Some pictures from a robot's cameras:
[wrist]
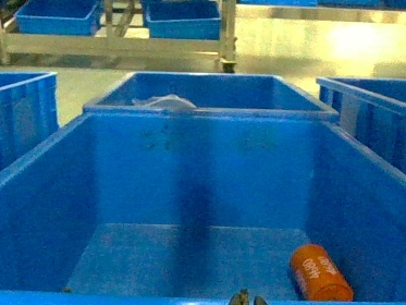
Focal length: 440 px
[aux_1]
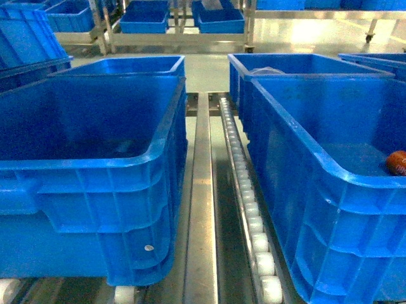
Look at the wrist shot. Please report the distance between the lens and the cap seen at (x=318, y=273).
42 cm.
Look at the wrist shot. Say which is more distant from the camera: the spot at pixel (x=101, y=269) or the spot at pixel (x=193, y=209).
The spot at pixel (x=193, y=209).
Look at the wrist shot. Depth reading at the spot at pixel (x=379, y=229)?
38 cm.
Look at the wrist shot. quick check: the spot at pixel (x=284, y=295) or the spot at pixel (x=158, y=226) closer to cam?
The spot at pixel (x=284, y=295).
